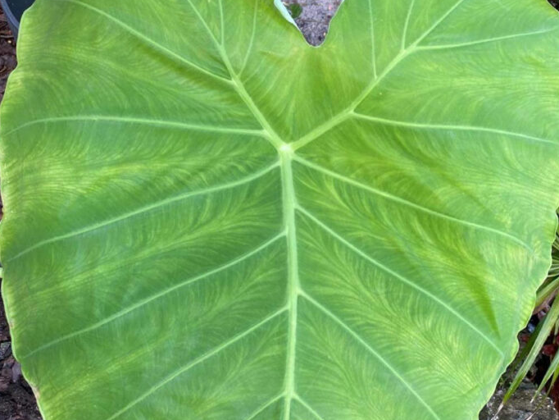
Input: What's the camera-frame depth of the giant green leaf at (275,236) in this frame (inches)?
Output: I'd say 35.3 in.
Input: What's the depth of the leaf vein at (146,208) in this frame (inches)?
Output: I'd say 34.3 in.
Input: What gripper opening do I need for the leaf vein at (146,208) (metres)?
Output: Close to 0.005 m.
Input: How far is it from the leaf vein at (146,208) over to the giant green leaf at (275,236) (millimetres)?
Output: Roughly 138 mm.
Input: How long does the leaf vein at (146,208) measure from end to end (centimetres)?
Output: About 30.3 cm.
